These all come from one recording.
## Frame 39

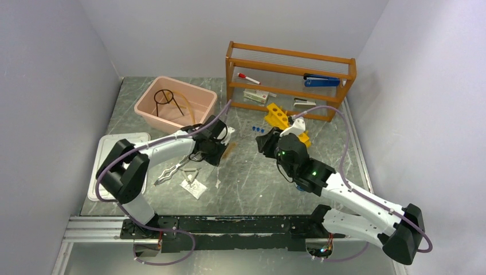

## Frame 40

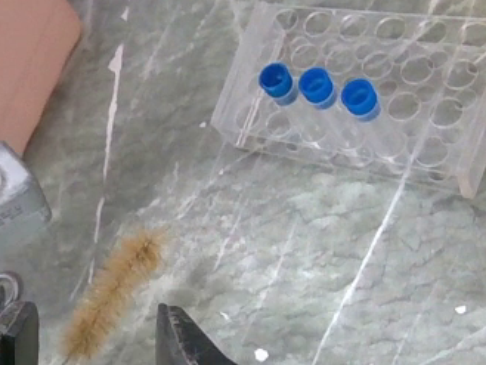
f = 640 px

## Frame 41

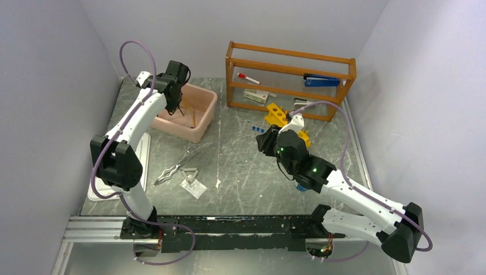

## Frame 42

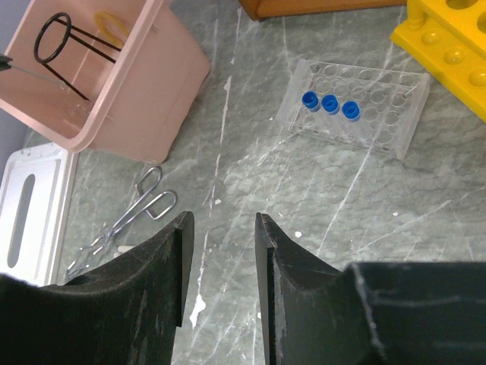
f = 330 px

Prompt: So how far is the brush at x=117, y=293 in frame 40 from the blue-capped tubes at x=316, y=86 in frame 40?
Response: About 7.1 in apart.

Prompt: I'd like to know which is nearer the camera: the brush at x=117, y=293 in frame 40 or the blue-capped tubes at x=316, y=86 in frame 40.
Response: The blue-capped tubes is closer.

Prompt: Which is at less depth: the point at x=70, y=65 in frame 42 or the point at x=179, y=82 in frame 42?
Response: The point at x=179, y=82 in frame 42 sits closer.

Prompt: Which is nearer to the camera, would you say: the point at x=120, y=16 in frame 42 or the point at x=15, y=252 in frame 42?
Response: Looks like the point at x=120, y=16 in frame 42.

